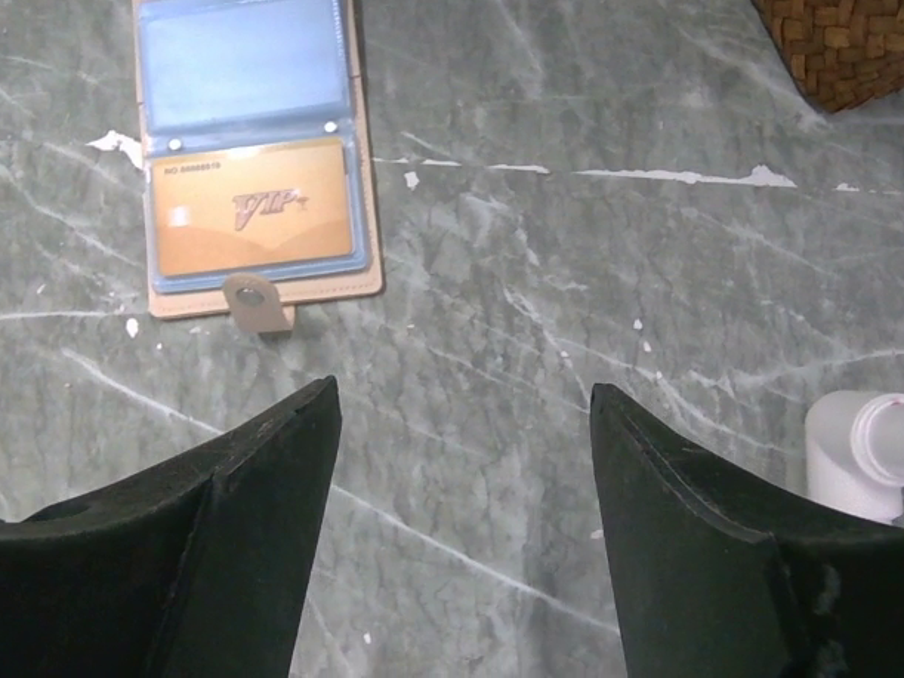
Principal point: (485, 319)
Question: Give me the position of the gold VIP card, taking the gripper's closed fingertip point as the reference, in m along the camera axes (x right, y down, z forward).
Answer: (-0.099, -0.070, 0.135)

